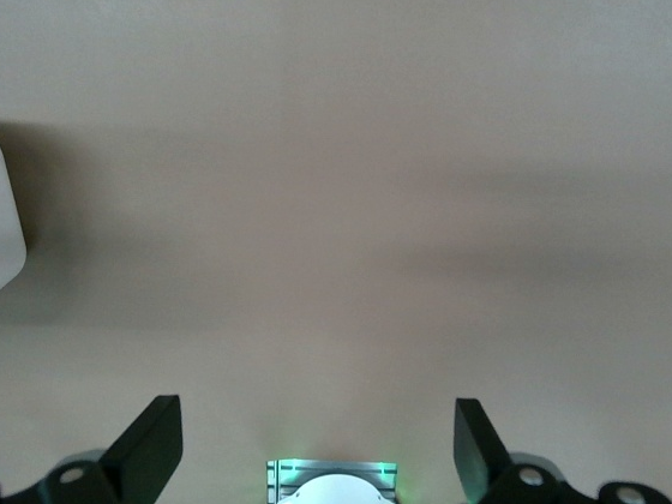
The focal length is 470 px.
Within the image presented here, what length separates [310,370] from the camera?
638 millimetres

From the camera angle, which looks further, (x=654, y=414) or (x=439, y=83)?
(x=654, y=414)

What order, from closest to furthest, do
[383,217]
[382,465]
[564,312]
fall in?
[383,217]
[564,312]
[382,465]

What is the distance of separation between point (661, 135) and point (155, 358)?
68.2 centimetres

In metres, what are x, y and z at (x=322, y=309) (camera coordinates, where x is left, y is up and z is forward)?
(0.017, -0.073, 0.599)

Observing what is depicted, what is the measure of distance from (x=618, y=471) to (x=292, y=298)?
0.578 metres

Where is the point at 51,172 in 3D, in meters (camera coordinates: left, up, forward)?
(0.324, 0.091, 0.535)

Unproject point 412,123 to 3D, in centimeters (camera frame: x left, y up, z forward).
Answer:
(-8.4, 14.2, 50.4)

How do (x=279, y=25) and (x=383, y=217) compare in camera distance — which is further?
(x=383, y=217)

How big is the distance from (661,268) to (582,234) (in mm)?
120

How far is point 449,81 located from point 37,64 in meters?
0.433

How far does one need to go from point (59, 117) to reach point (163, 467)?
0.493 m

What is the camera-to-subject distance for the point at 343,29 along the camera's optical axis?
468 mm

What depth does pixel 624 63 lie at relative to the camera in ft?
1.557

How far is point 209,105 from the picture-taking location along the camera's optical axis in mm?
501

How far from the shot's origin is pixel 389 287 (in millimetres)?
585

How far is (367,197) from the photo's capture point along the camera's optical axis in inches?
21.24

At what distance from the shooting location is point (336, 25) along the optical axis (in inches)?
18.38

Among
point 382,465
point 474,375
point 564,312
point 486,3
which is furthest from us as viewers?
point 382,465

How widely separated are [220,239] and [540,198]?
38.4 centimetres

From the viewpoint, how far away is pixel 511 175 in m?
0.526

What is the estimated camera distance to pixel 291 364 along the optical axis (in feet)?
2.080

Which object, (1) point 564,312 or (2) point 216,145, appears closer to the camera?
(2) point 216,145
